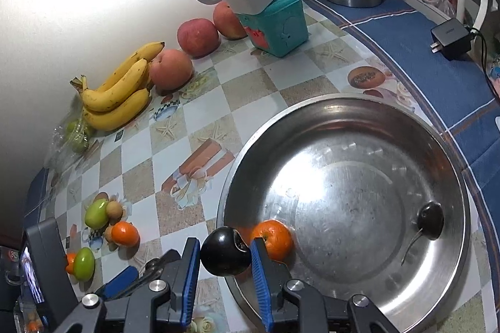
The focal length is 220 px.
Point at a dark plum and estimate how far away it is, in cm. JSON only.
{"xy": [224, 250], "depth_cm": 12.2}
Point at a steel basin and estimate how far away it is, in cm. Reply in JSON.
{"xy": [386, 304], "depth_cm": 13.5}
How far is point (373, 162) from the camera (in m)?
0.18
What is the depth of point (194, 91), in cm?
32.6
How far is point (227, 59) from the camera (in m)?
0.33
